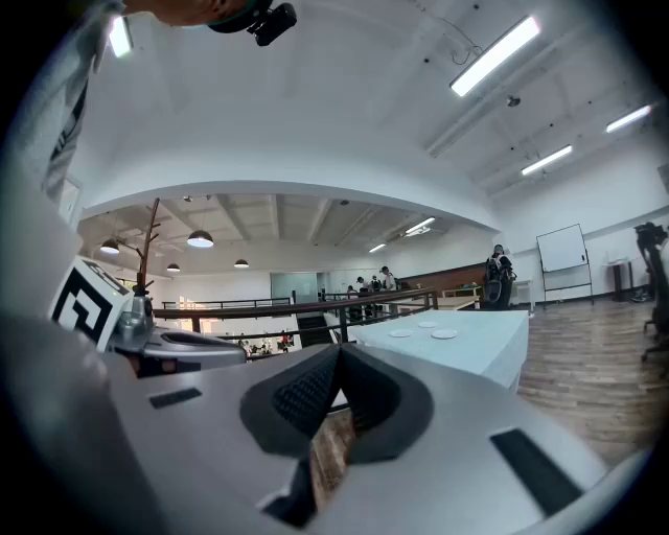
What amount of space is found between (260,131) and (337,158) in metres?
0.971

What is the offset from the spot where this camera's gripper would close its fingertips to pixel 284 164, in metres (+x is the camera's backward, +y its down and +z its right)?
(-1.309, -1.092, -0.556)

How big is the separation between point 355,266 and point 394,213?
9.072ft

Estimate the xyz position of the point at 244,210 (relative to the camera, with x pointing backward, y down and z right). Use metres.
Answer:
(-4.302, -1.697, -2.954)

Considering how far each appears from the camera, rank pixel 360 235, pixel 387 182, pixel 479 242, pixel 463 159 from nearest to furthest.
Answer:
pixel 387 182 < pixel 463 159 < pixel 479 242 < pixel 360 235

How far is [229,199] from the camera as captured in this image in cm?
363.0

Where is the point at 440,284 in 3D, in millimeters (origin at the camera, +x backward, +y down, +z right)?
(-5413, 744, 3858)

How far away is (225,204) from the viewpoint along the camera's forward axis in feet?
12.094

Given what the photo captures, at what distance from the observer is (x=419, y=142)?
2281mm

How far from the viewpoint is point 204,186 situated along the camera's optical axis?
46.17 inches

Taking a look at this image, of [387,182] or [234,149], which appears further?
[387,182]

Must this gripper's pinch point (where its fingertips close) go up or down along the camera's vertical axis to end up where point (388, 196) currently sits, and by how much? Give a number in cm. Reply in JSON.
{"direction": "up", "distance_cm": 89.1}

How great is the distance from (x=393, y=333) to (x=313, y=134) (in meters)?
2.287

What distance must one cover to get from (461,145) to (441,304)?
302.0 centimetres

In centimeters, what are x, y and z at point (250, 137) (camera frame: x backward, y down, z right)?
(-133.7, -143.5, -99.9)

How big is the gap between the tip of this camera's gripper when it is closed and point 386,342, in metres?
0.880

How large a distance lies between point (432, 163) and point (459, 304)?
98.95 inches

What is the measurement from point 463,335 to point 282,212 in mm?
5239

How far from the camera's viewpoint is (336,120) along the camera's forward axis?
1791mm

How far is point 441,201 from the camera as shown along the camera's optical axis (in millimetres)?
2206

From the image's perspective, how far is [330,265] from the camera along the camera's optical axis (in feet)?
22.023

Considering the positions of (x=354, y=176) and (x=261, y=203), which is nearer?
(x=354, y=176)

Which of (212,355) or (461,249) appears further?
(461,249)

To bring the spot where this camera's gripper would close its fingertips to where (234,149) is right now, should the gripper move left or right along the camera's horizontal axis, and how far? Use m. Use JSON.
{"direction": "left", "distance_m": 1.098}

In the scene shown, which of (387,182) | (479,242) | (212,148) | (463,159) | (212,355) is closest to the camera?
(212,355)

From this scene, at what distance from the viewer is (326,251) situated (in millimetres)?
6807

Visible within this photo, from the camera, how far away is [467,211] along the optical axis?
98.93 inches
